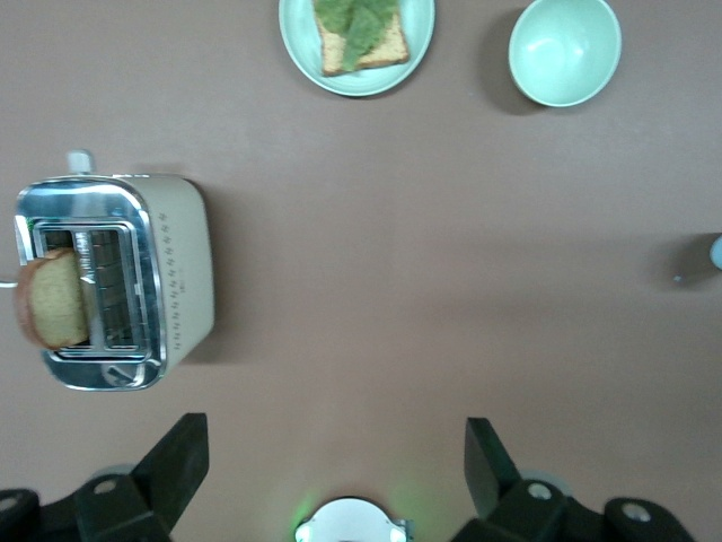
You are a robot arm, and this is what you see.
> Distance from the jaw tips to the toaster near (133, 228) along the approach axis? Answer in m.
0.316
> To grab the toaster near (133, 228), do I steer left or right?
left
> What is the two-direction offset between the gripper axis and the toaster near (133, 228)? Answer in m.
left by 0.241, up by 0.086
